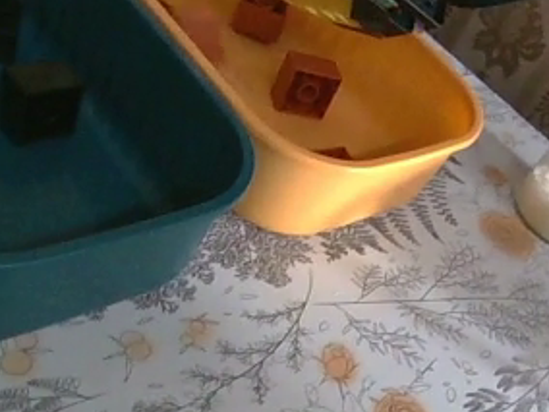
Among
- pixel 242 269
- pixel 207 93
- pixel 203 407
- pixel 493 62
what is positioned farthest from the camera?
pixel 493 62

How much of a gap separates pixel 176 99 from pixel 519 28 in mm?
374

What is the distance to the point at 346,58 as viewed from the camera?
0.493 meters

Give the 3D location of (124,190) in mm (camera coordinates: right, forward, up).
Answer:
(-72, 372, 7)

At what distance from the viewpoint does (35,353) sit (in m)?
0.298

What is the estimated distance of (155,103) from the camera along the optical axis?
0.371 metres

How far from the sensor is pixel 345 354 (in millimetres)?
350

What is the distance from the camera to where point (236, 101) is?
1.134ft

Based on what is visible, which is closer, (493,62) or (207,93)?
(207,93)

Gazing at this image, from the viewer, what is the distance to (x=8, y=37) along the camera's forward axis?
0.400m

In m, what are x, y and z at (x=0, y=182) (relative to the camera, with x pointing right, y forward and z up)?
(-0.122, 0.349, 0.009)

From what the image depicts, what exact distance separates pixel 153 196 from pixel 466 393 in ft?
0.593

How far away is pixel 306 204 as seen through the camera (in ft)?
1.201

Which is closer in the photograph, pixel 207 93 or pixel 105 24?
pixel 207 93

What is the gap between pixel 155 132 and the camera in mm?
373

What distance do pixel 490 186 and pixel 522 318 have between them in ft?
0.371

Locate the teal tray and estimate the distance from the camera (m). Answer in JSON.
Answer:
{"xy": [93, 250], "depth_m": 0.260}

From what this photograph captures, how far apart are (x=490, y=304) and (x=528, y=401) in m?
0.062
